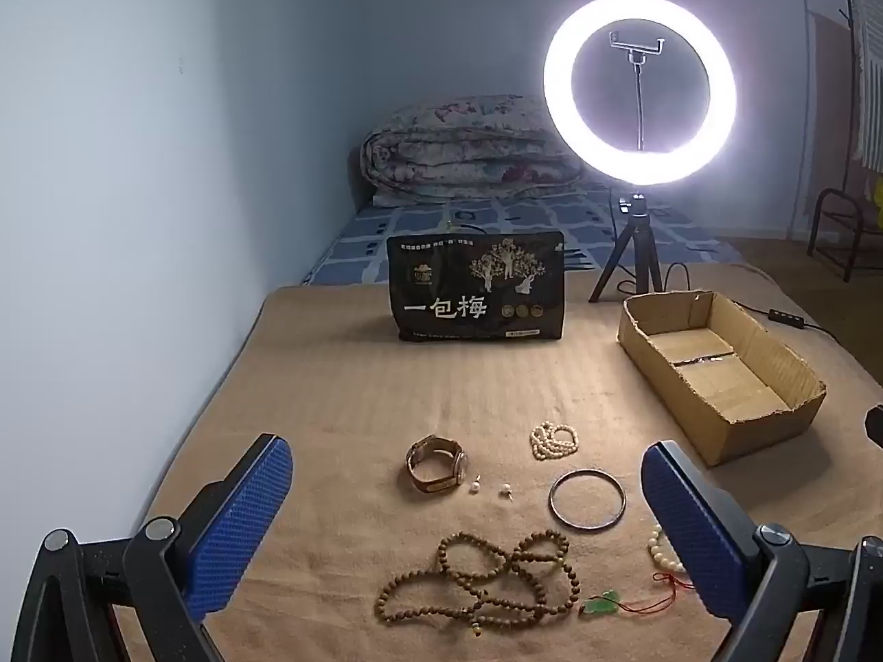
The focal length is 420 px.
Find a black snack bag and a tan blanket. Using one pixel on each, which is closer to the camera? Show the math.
Black snack bag: at (454, 286), depth ≈ 56.5 cm
Tan blanket: at (332, 567), depth ≈ 29.8 cm
Comparison: 29.8 < 56.5
Closer: tan blanket
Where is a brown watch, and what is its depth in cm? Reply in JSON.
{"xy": [428, 446], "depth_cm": 40.5}
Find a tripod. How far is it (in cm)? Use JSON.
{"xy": [638, 229], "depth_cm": 54.7}
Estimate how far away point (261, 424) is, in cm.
45.0
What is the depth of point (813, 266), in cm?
151.6
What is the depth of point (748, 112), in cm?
151.6
